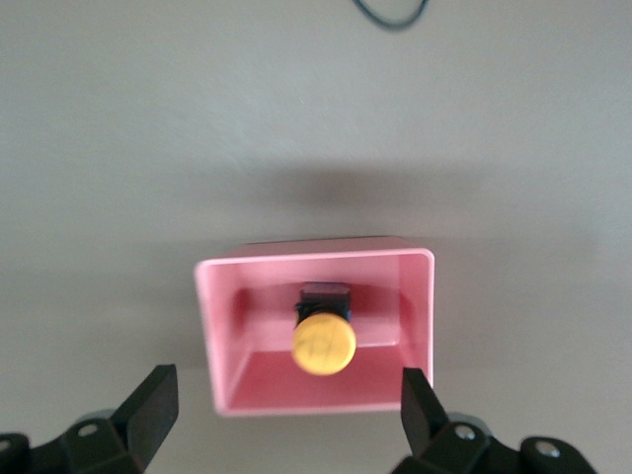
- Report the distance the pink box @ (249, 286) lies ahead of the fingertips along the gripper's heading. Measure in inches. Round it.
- 6 in
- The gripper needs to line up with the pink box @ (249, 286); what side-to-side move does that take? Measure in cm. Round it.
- Left by 5 cm
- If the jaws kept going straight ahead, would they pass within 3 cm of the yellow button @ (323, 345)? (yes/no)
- Yes
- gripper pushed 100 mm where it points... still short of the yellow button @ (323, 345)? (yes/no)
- No
